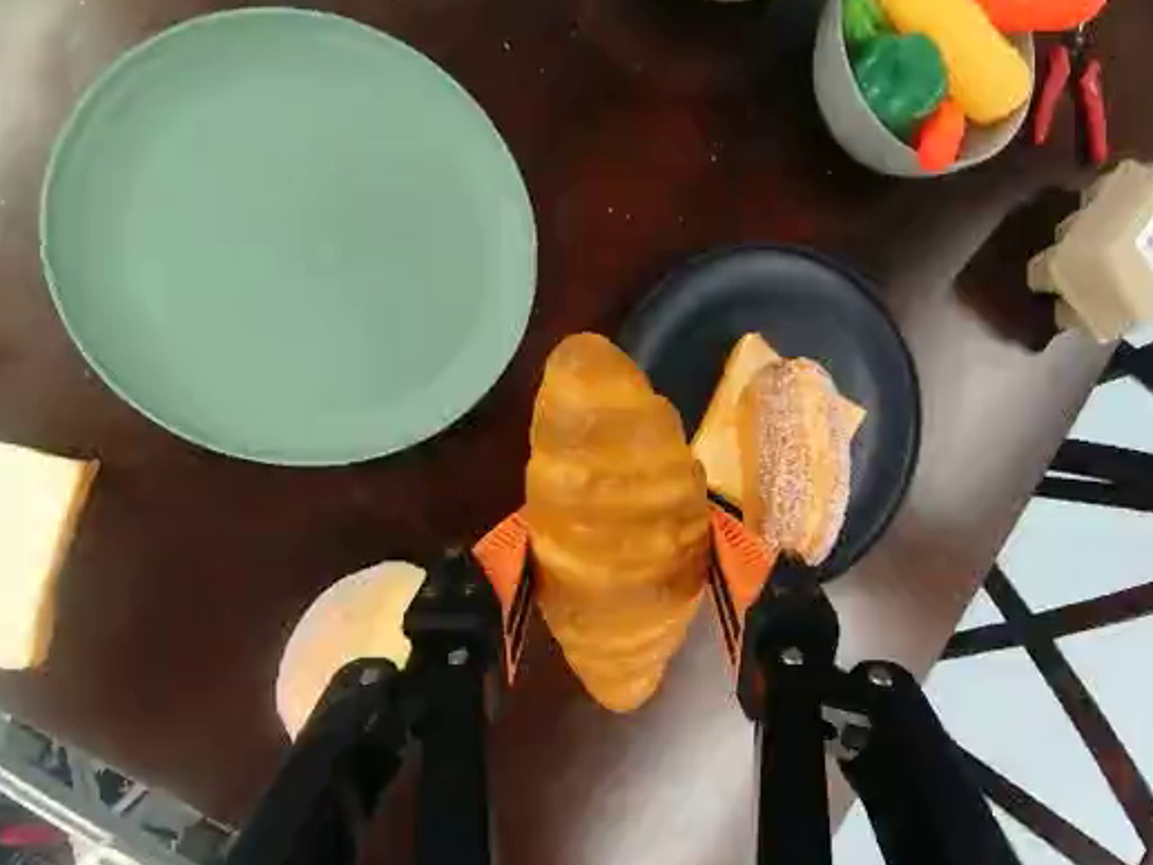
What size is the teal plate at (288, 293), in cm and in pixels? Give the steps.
Physical size ≈ 25.7 cm
Endpoints: (288, 10), (288, 464)
Size in the image = 464 - 10 = 454 px
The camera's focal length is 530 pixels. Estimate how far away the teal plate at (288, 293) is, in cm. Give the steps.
Depth = focal length × physical size / size in the image = 530 × 25.7 / 454 = 30.0 cm
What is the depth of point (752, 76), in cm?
38.2
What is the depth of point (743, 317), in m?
0.379
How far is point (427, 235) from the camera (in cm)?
32.0
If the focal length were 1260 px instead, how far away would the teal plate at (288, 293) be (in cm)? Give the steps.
Depth = focal length × physical size / size in the image = 1260 × 25.7 / 454 = 71.3 cm
